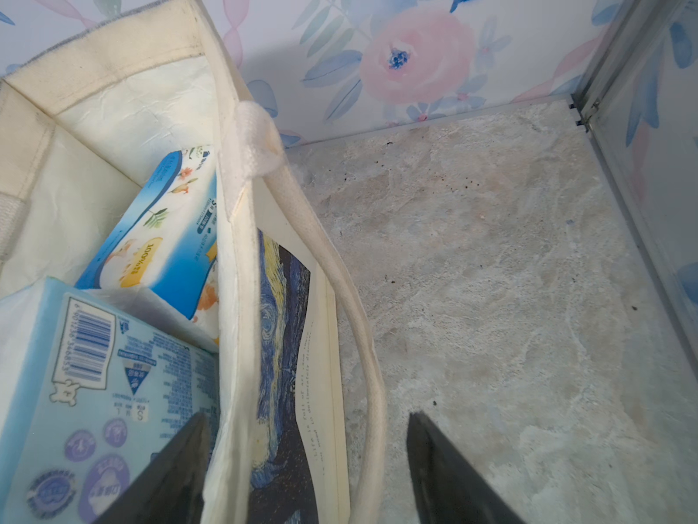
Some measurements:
- distance camera to point column 76, row 463: 104 mm
- farther from lens, point column 135, row 120 or point column 545, row 381: Point column 545, row 381
- depth reading for point column 520, row 81: 448 mm
- 3D dist point column 159, row 197 to point column 545, row 381: 386 mm
- point column 520, row 81 → point column 135, row 120 length: 489 mm
- point column 159, row 197 compared to point column 487, row 48, nearer: Point column 159, row 197
